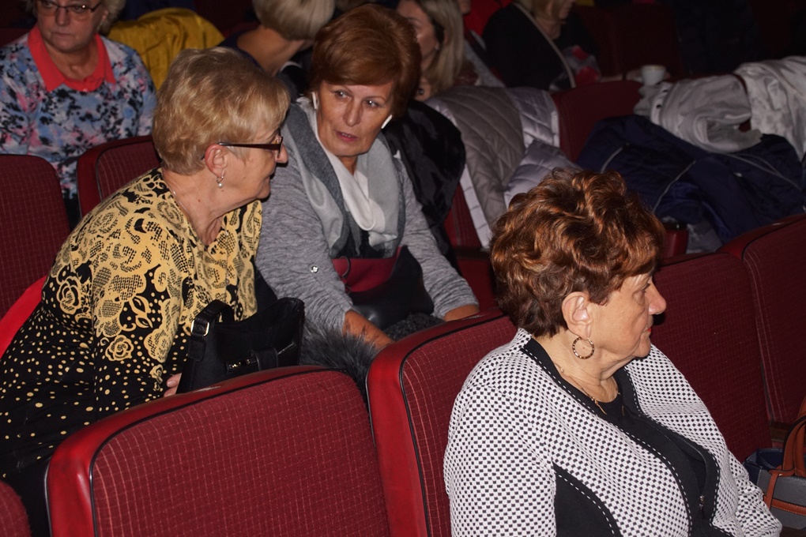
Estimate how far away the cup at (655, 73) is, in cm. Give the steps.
Opposite edges: (641, 75), (667, 75)
Real size ≈ 8.1 cm
Apparent size = 667 - 641 = 26 px
Focal length ≈ 1500 px
Depth = focal length · real size / apparent size = 1500 · 8.1 / 26 = 467.3 cm
